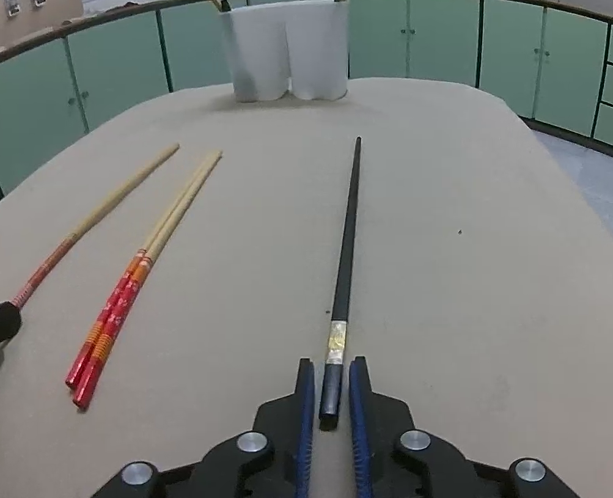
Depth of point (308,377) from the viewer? Maybe 11.2 cm.
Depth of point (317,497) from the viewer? Maybe 9.4 cm.
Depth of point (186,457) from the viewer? Maybe 10.7 cm.
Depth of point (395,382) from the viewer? Maybe 12.5 cm.
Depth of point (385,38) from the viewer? Maybe 213.5 cm.
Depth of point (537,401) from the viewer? Maybe 10.8 cm.
